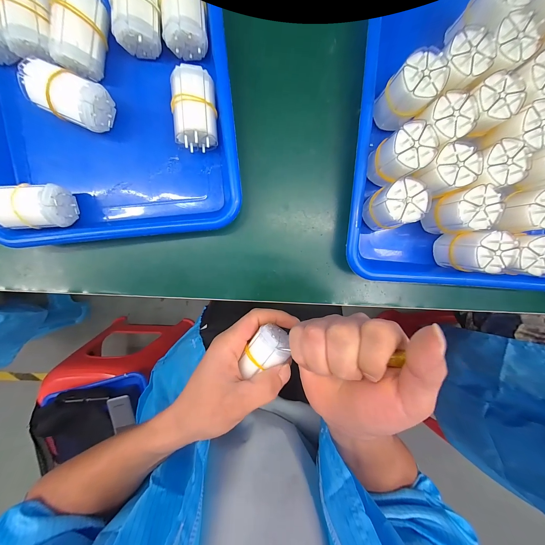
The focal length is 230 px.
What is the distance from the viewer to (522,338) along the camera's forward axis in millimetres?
486

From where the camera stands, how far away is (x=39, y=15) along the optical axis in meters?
0.20

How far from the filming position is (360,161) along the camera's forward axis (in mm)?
228

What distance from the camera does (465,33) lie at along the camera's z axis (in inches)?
7.39

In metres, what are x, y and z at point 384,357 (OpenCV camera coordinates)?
(0.073, 0.055, 0.152)

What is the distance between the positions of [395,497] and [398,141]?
0.37 meters

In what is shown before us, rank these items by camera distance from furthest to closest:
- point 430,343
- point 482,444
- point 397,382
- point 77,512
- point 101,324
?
1. point 101,324
2. point 482,444
3. point 77,512
4. point 397,382
5. point 430,343

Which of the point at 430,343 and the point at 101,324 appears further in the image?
the point at 101,324

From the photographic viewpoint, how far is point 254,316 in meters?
0.23

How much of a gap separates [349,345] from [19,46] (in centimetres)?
37.0

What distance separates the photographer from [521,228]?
21.5 cm

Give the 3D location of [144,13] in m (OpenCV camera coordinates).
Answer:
(-0.110, -0.223, 0.202)

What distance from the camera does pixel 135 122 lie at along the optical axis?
0.24 meters

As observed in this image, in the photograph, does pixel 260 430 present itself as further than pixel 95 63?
Yes

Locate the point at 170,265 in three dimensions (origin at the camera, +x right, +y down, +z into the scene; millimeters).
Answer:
(-114, -8, 263)

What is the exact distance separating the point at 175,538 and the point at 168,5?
40.9 centimetres

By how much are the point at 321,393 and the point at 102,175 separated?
30.2 cm

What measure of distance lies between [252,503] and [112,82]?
41.7 cm

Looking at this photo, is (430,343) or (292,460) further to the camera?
(292,460)

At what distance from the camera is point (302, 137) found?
25.3cm

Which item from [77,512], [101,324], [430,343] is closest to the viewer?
[430,343]

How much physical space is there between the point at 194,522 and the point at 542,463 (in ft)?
2.01

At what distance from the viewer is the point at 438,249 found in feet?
0.83
